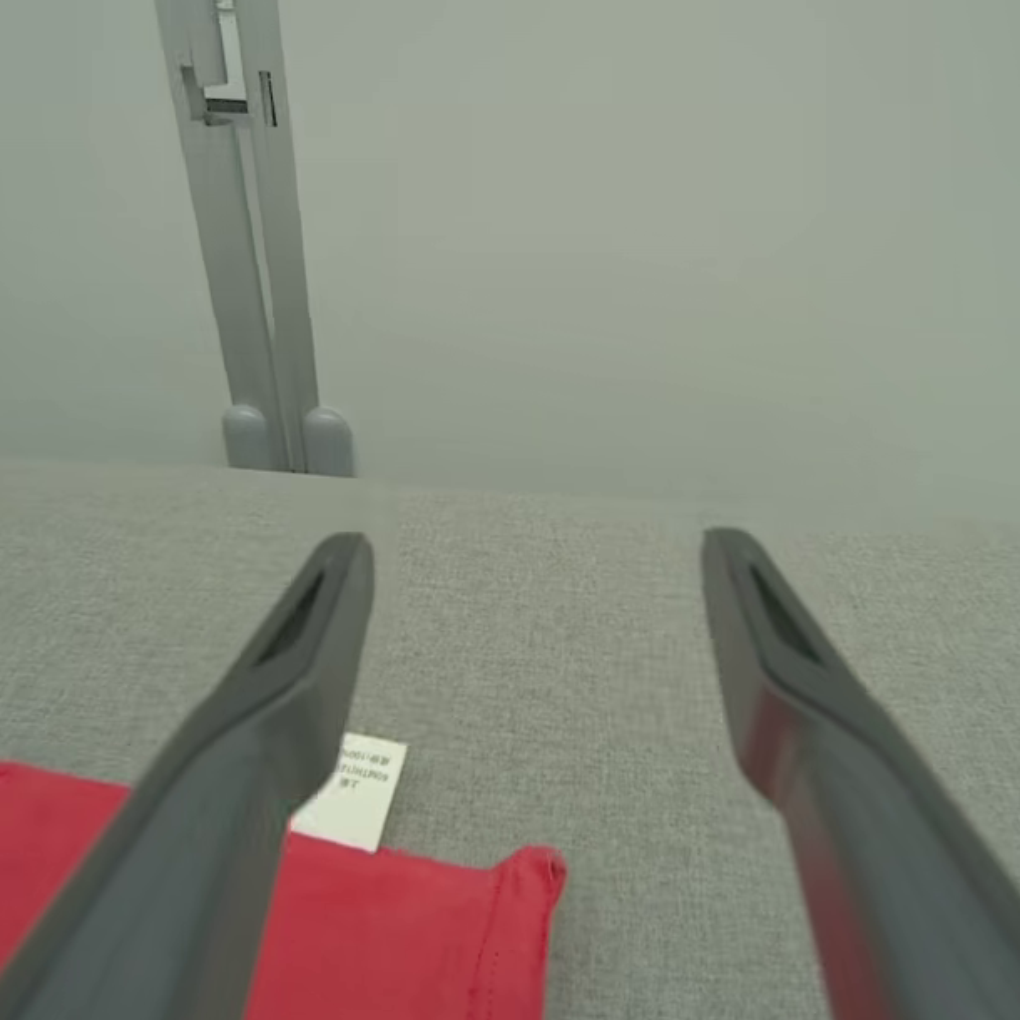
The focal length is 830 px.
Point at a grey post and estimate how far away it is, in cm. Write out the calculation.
Location: (226, 176)
Edge pixels: (189, 191), (296, 175)
Size in pixels = √((296 - 189)² + (191 - 175)²) = 108 px
Physical size ≈ 8.3 cm
Depth = focal length · physical size / size in pixels = 830 · 8.3 / 108 = 63.8 cm
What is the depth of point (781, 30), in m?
0.518
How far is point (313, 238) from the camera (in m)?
0.621
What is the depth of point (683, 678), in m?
0.303
